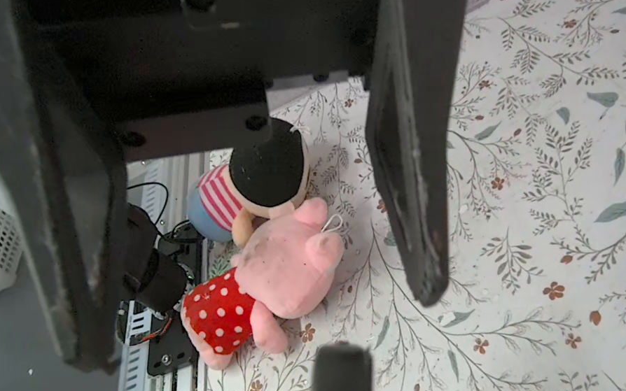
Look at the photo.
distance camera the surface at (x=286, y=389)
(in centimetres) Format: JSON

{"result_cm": 46.9}

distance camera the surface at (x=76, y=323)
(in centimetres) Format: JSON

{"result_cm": 10.1}

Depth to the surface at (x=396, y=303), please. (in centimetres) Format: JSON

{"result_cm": 46.4}

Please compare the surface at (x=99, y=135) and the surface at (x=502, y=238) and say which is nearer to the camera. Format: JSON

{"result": "surface at (x=99, y=135)"}

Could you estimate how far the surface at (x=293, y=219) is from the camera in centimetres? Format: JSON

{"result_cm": 48.9}

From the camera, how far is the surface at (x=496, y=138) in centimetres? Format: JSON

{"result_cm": 51.7}

